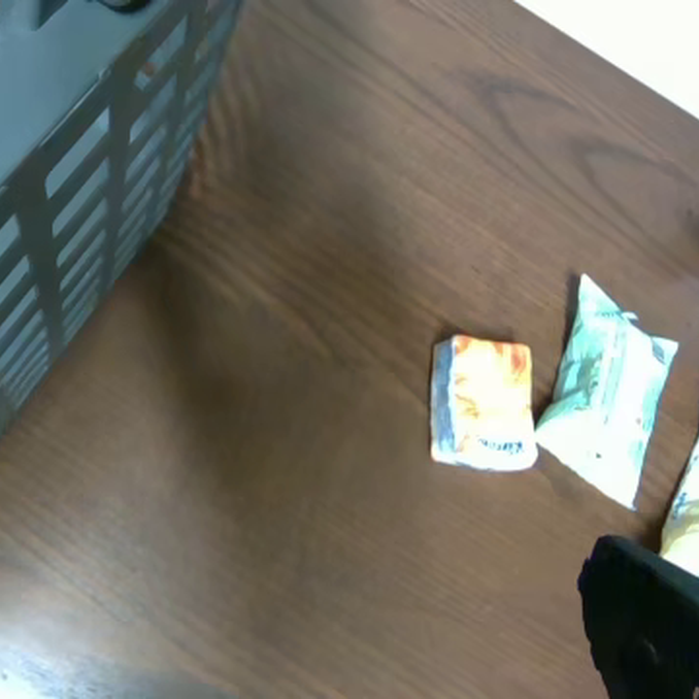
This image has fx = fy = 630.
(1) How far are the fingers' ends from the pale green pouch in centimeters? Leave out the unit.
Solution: 32.7
